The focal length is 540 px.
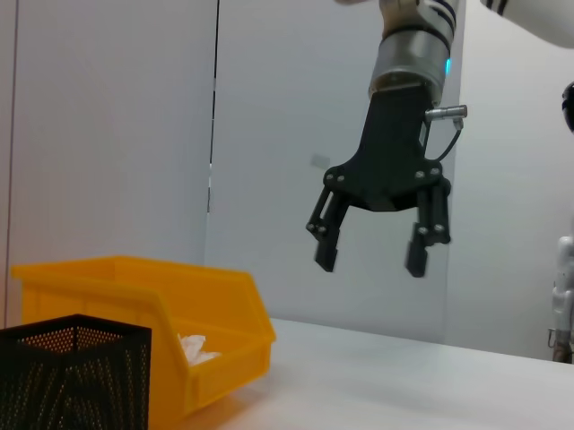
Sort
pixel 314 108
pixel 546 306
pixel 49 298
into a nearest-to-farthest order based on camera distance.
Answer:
1. pixel 49 298
2. pixel 314 108
3. pixel 546 306

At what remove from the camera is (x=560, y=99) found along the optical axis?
2.23 meters

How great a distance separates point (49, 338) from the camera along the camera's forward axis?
1.219ft

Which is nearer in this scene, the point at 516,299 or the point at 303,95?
the point at 303,95

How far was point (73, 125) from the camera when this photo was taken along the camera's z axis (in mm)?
645

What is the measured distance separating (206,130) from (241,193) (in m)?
0.12

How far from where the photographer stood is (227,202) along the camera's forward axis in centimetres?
91.9

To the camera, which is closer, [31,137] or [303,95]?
[31,137]

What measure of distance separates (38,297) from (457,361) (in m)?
0.51

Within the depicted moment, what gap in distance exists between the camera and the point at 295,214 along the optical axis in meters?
0.88

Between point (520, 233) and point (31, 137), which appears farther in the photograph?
point (520, 233)

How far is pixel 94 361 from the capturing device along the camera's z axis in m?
0.32

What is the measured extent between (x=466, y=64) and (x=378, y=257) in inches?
70.66

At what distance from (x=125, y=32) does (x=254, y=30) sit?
25.4 centimetres

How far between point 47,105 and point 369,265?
0.50 meters

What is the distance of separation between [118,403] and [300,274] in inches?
21.89

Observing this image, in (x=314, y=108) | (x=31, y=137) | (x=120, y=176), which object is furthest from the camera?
(x=314, y=108)

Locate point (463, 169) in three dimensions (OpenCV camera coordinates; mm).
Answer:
(780, -203, 2350)

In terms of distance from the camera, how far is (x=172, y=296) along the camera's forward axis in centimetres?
58.3

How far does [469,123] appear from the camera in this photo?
2.34m

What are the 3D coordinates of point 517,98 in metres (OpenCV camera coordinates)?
(0.983, -0.492, 2.288)

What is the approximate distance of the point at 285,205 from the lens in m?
0.89

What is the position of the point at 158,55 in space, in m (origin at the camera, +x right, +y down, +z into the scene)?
(-0.175, -0.230, 0.784)
